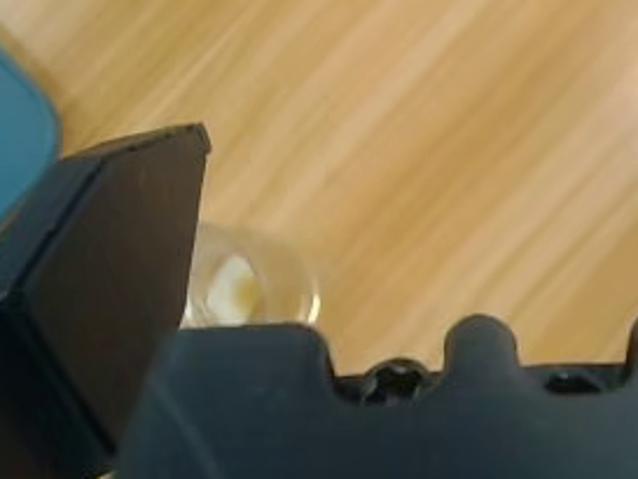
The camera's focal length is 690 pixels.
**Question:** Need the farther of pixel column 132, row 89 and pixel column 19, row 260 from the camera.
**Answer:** Pixel column 132, row 89.

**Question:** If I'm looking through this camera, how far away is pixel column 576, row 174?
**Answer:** 12.6 inches.

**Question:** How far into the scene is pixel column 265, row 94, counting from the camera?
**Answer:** 14.4 inches.

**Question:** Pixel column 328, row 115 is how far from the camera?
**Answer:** 14.0 inches.

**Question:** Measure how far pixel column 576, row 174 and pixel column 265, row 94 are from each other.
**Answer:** 6.4 inches.

